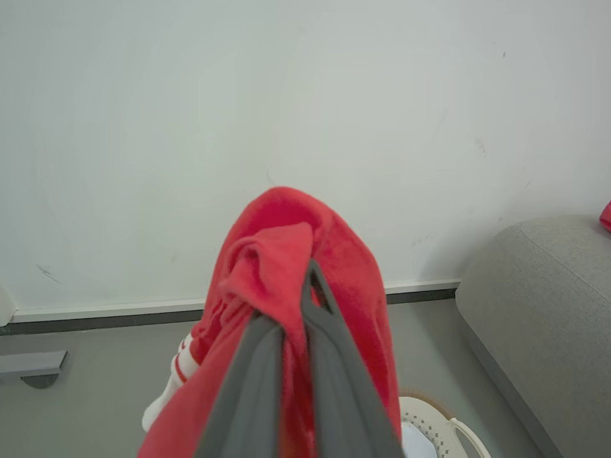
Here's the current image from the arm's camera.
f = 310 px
Please report the distance between the lens and the surface at (140, 142). Report lengths in inches. Digits only.
Answer: 20.2
What distance is the surface at (431, 121) from the camera at, in inches? Digits only.
Answer: 23.5
Estimate the distance from the camera to the surface at (186, 175). Report lengths in inches. Digits only.
Answer: 22.0
Are the camera and the surface at (514, 301) separated by more than 38 in? Reply YES or NO.
Answer: NO
